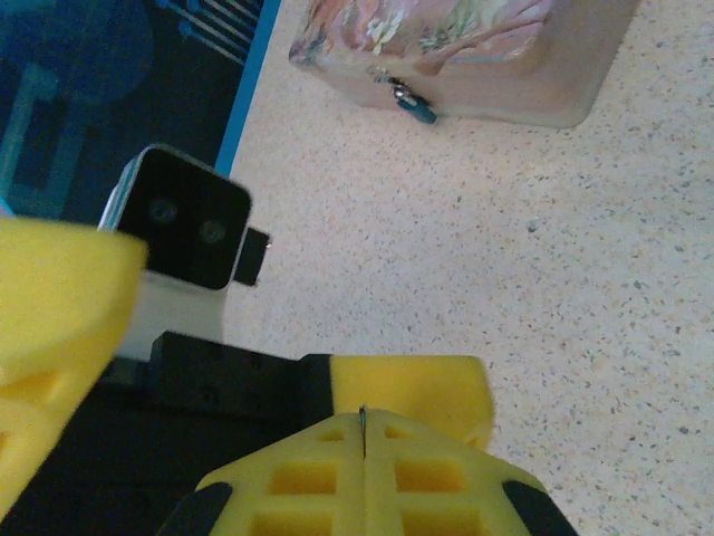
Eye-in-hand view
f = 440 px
Seen from the camera, the tin @ x=469, y=45 lies at a depth of 24 cm.
From the lens, the key @ x=364, y=424 is about 8 cm away.
In this photo, of the point at x=548, y=478 and the padlock @ x=414, y=107, the more distant one is the padlock @ x=414, y=107.
From where the picture was taken, the point at x=470, y=222 is about 32 cm away.
The estimated depth of the point at x=329, y=460 from the camera is 7 cm.
